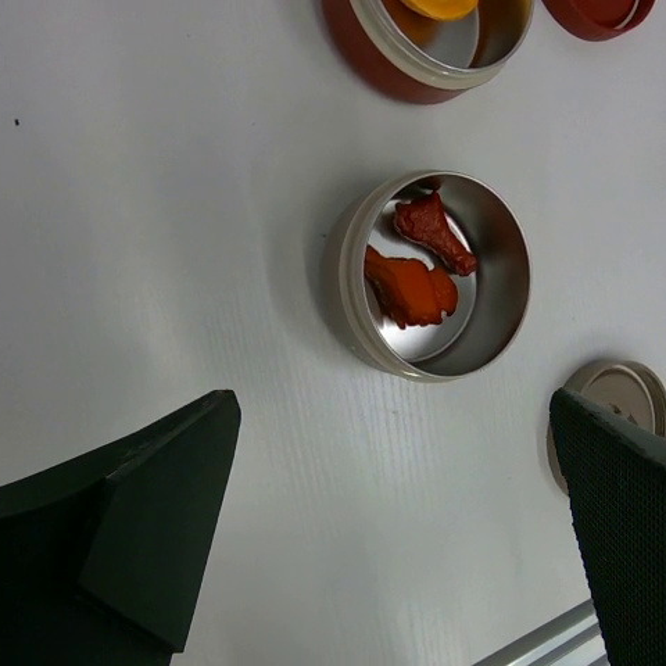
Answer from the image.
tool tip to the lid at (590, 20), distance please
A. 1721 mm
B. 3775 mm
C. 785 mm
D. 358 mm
D.
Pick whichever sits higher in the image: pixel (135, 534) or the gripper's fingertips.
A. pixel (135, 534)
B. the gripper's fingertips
B.
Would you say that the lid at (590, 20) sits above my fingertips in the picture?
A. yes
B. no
A.
